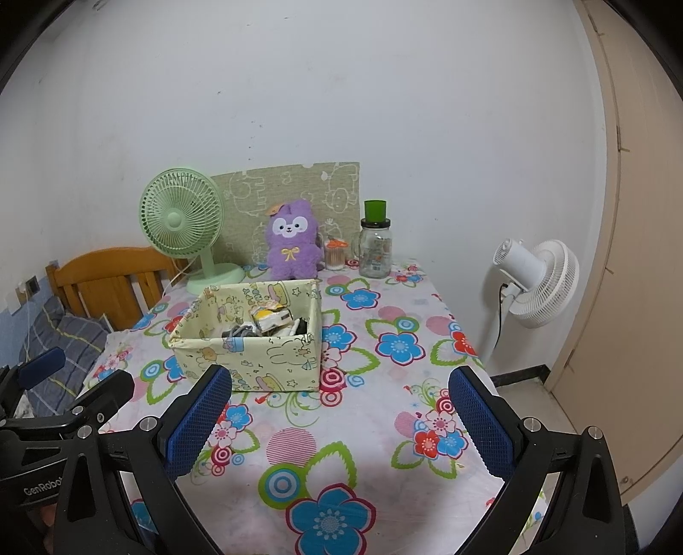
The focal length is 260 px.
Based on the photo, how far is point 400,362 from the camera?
0.388 meters

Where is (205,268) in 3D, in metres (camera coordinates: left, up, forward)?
(0.364, 0.066, 0.651)

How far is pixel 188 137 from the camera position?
588mm

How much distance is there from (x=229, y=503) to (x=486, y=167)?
0.956 metres

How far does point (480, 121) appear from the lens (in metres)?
0.587

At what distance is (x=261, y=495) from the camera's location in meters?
0.206

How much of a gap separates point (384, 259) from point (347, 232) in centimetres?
17.5

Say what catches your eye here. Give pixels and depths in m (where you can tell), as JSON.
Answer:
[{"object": "yellow cartoon pouch", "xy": [271, 318], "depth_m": 0.361}, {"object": "white floor fan", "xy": [538, 282], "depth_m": 0.610}, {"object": "purple plush toy", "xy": [295, 243], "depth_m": 0.638}, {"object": "green desk fan", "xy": [184, 222], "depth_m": 0.491}, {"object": "pale yellow cartoon-print fabric box", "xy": [252, 354], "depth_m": 0.302}, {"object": "green-lidded glass jar", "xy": [376, 241]}]

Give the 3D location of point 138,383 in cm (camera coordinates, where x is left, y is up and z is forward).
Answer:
(34.5, -15.7, 33.5)

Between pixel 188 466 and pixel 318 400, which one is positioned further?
pixel 318 400

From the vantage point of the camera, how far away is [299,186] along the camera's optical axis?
2.262ft

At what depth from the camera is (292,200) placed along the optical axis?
2.318ft

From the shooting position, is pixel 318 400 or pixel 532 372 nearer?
pixel 318 400

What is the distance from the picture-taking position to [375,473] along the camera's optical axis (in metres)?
0.231

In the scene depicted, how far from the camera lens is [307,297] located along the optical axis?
1.432ft

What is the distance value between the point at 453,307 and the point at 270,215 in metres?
0.682

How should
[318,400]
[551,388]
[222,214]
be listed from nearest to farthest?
[318,400]
[222,214]
[551,388]

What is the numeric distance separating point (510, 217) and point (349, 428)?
0.831 metres
